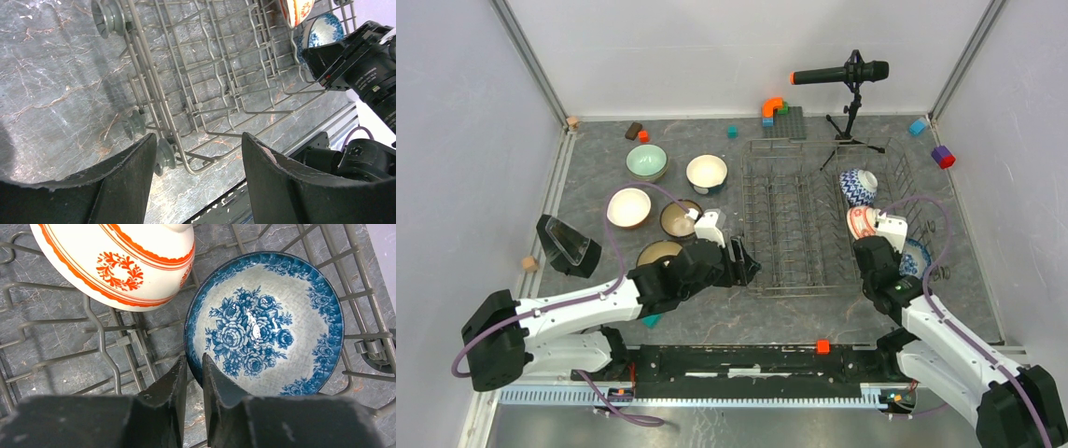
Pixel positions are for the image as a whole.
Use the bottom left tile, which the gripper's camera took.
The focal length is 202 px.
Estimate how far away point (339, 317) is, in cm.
14.7
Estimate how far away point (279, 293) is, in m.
0.169
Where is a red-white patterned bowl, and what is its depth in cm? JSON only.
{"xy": [116, 266], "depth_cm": 11.2}
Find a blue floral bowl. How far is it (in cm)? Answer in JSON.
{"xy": [266, 326], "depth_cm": 17.9}
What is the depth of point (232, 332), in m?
0.175
